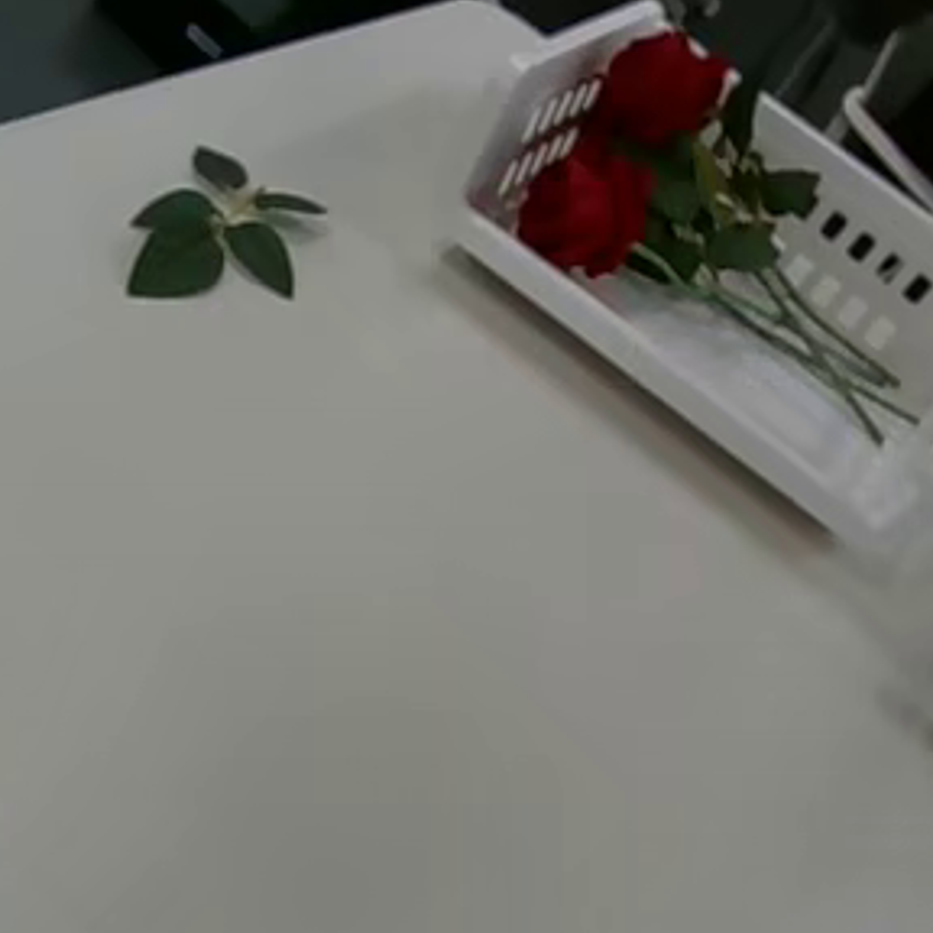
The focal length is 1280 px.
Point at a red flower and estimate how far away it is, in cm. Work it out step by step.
Location: (662, 89)
Endpoints: (607, 72), (713, 111)
Span in the image = √((713 − 607)² + (111 − 72)²) = 113 px
Actual span ≈ 7.4 cm
Distance from the camera = focal length × actual span ÷ span in the image = 1280 × 7.4 ÷ 113 = 83.8 cm
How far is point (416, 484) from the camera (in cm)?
65.6
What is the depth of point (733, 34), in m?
3.57
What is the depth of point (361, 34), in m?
0.97
